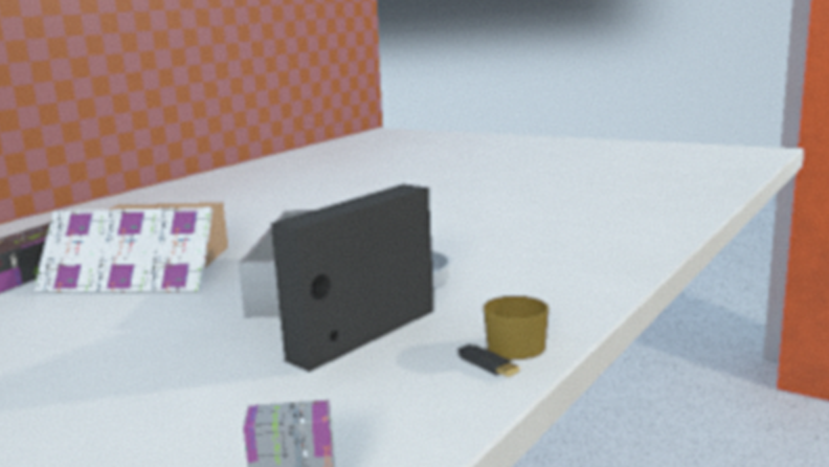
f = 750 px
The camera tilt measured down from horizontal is 16 degrees.
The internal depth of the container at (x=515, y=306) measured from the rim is 2.8 centimeters.
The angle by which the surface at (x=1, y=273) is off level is 90 degrees.
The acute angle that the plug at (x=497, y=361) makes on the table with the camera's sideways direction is 51 degrees.
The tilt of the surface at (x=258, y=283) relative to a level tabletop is 90 degrees.
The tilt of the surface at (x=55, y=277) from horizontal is 50 degrees.
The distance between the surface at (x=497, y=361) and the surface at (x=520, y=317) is 6.3 centimeters.
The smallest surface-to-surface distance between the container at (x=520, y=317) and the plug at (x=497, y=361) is 0.6 centimeters.
